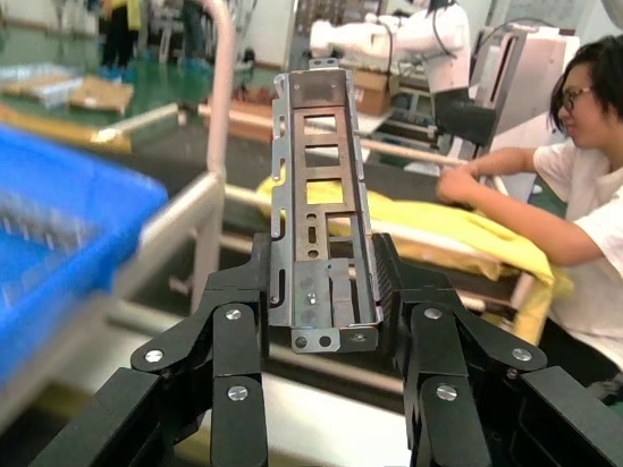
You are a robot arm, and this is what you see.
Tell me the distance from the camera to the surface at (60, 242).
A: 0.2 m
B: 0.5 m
B
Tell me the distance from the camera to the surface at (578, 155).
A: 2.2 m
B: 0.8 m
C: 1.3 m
C
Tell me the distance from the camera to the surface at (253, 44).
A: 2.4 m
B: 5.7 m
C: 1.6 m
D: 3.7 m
B
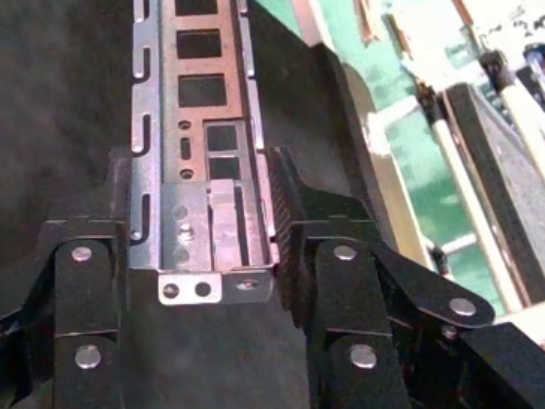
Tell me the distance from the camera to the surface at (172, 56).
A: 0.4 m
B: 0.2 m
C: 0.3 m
B
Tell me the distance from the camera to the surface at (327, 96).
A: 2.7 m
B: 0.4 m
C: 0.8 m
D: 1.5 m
B
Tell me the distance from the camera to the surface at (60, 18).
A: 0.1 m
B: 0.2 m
B
